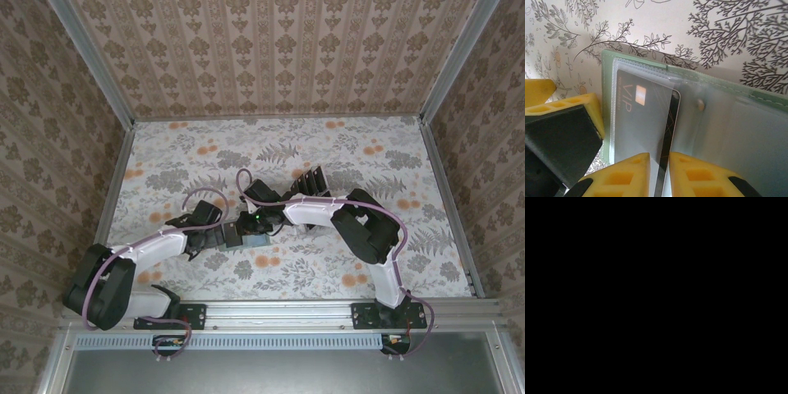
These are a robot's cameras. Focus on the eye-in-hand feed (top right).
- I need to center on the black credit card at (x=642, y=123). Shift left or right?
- left
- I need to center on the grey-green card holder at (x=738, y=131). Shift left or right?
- right
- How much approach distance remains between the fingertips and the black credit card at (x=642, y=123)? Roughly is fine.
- 0.03 m
